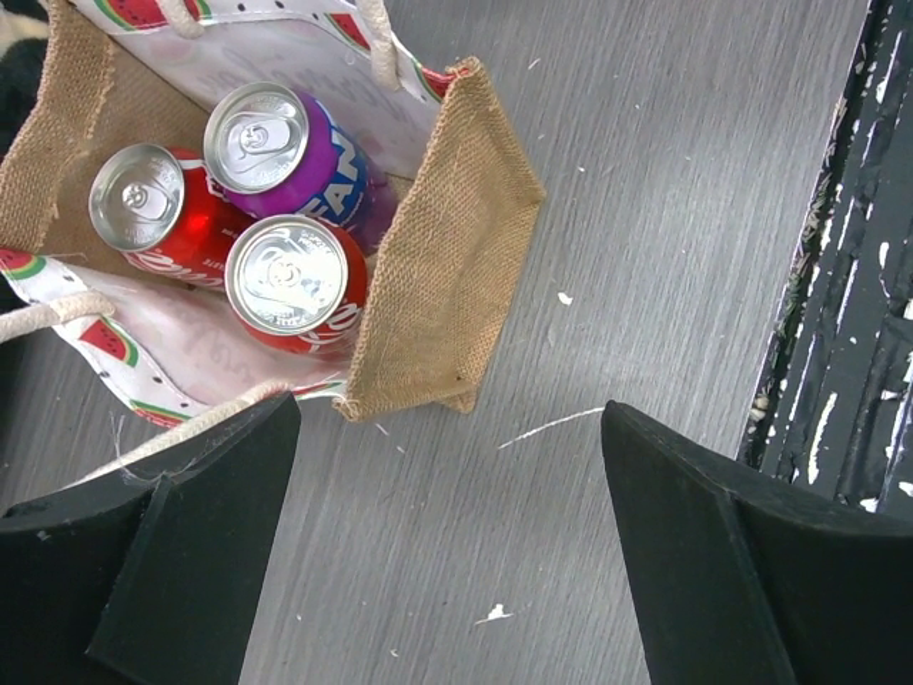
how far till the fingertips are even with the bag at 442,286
9.5 cm in the pointing direction.

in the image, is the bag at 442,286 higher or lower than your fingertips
The bag at 442,286 is higher in the image.

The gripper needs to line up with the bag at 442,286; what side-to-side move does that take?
0.4 cm to the left, roughly.

